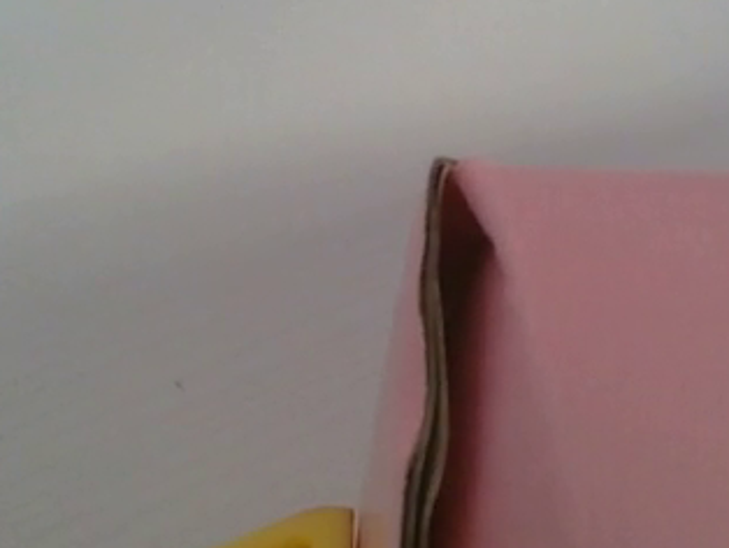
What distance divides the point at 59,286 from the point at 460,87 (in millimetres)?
92

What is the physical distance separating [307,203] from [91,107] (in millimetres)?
48

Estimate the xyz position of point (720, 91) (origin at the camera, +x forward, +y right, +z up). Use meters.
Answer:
(0.202, 0.081, 0.041)

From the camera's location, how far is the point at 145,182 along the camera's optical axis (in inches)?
6.86

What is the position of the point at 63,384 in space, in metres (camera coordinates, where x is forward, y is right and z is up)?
(0.155, -0.050, -0.018)

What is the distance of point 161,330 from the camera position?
0.161 meters

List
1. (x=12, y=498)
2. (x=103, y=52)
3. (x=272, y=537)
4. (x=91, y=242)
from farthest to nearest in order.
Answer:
1. (x=103, y=52)
2. (x=91, y=242)
3. (x=12, y=498)
4. (x=272, y=537)

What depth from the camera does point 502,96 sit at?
194mm

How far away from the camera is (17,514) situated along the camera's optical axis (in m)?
0.144

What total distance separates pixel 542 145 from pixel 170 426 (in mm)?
93

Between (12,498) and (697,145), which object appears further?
(697,145)

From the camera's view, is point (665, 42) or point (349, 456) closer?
point (349, 456)

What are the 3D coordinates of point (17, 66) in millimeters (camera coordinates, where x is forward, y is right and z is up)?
(183, -70, 42)

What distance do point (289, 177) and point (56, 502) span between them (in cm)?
7.2

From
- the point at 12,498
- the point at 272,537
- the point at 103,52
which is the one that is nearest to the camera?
the point at 272,537

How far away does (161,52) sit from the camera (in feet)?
0.621

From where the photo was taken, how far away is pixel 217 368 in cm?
15.9

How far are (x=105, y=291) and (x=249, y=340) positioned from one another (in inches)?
1.07

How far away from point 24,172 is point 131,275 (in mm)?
30

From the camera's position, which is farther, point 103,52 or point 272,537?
point 103,52

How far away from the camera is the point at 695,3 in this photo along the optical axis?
0.705ft

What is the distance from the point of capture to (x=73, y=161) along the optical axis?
17.4 cm

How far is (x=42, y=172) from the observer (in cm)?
17.3
